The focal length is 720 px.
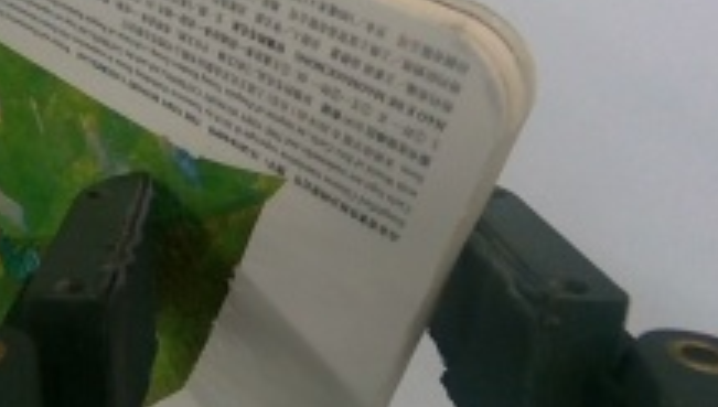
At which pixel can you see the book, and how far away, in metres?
(74, 124), 0.100 metres

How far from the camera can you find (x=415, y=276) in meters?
0.082

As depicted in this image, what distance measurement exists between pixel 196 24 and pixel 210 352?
0.045 m

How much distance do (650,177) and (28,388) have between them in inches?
7.02

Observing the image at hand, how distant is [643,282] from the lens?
0.186m

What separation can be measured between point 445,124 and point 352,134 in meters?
0.010

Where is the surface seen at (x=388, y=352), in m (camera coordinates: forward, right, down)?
(0.087, 0.003, 0.017)

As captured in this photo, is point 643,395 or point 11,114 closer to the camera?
point 643,395

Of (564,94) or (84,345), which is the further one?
(564,94)

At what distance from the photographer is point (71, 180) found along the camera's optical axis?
106 mm

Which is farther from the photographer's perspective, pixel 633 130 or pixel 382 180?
pixel 633 130

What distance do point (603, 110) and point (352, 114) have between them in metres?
0.154

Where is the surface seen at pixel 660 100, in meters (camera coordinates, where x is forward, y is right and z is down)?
(0.218, 0.082, -0.029)

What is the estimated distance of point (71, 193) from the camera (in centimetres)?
10.7

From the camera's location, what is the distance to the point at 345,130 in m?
0.080

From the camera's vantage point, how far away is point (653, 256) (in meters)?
0.190

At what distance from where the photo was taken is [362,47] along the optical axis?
0.076 metres

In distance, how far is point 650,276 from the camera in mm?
186
